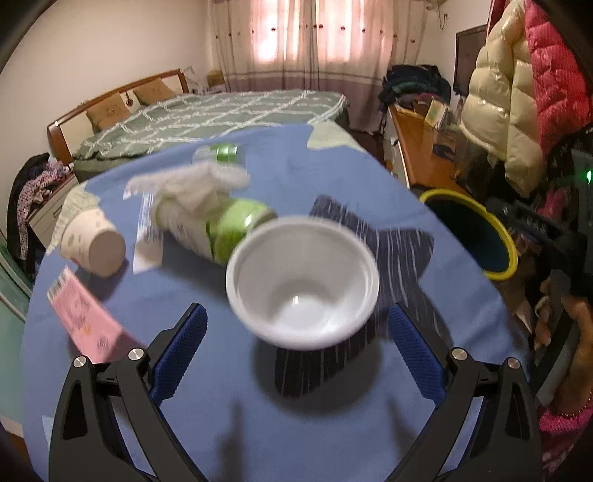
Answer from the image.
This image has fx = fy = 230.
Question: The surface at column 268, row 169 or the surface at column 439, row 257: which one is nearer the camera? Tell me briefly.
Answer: The surface at column 439, row 257, I think.

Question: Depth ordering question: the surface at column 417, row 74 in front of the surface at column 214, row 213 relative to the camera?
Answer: no

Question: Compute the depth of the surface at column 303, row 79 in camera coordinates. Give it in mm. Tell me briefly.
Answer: Looks like 2420 millimetres.

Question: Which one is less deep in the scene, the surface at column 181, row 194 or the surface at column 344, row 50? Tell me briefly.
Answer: It's the surface at column 181, row 194.

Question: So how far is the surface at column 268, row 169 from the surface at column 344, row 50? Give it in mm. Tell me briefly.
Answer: Around 2911 millimetres, point to point.

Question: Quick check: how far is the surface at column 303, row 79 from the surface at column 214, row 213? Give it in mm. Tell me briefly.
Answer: About 3102 millimetres, straight-line.

